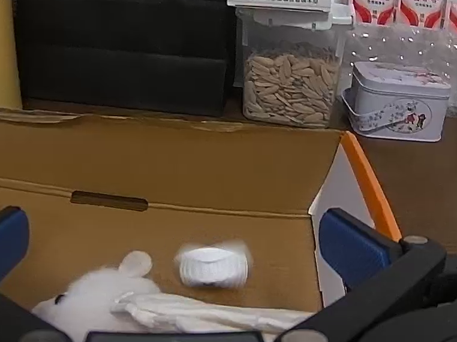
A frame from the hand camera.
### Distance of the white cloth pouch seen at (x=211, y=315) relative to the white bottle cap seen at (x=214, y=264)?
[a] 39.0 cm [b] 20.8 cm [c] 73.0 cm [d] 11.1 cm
[d]

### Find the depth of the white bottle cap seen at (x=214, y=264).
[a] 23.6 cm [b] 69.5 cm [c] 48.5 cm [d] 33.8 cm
[a]

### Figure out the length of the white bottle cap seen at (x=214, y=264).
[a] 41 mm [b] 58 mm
[a]

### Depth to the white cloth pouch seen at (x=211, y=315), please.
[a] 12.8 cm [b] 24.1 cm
[a]

